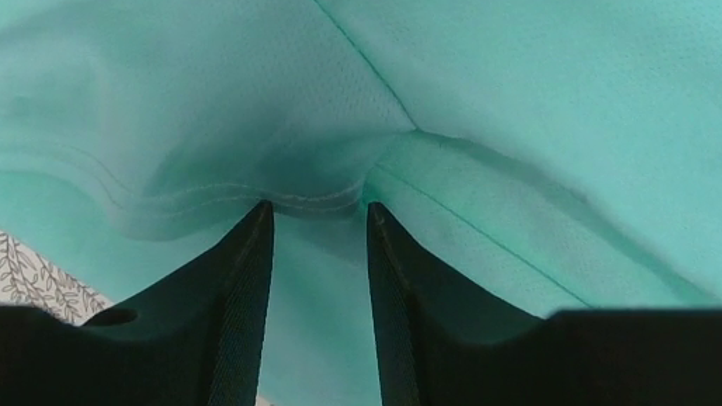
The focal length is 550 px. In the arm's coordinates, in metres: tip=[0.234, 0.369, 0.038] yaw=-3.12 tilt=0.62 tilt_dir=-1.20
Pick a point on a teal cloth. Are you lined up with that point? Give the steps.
Teal cloth: at (483, 18)
Where the gripper would land if lowered straight down: (330, 197)
Gap right in the image ≈ 0.039 m
Gap up in the image ≈ 0.051 m
Image right, in the arm's axes = (cos(yaw), sin(yaw)) = (cos(-3.12), sin(-3.12)) = (-1.000, -0.022)
Image up, in the arm's axes = (-sin(yaw), cos(yaw)) = (0.022, -1.000)
Move = gap right × image right + gap up × image up = 0.039 × (-1.000, -0.022) + 0.051 × (0.022, -1.000) = (-0.038, -0.052) m
Goal = tip + move = (0.234, 0.369) + (-0.038, -0.052) = (0.196, 0.317) m
Distance to move = √((-0.038)² + (-0.052)²) = 0.064 m
Lined up (within 0.02 m)? 0.064 ≥ 0.02, so no
